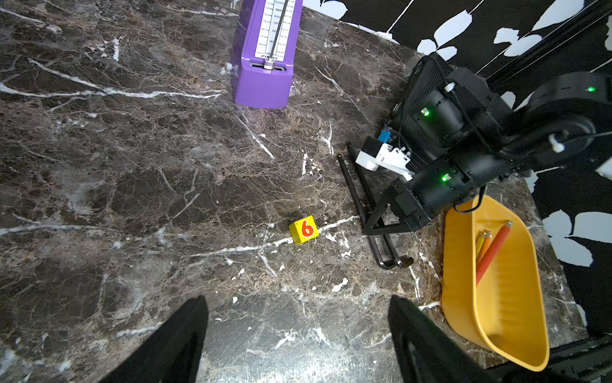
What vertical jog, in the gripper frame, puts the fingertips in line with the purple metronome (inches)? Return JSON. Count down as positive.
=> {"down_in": -4.7}
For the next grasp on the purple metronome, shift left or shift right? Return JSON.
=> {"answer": "left"}
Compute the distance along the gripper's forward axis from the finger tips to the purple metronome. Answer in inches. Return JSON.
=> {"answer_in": 10.7}
